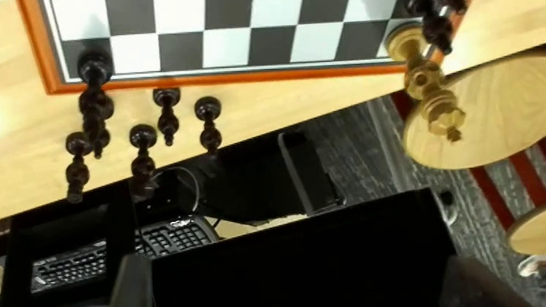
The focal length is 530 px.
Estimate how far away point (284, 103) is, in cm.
54.9
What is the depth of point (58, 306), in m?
1.10
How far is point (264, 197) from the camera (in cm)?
206.1
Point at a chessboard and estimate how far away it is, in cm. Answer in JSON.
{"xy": [201, 18], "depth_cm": 43.5}
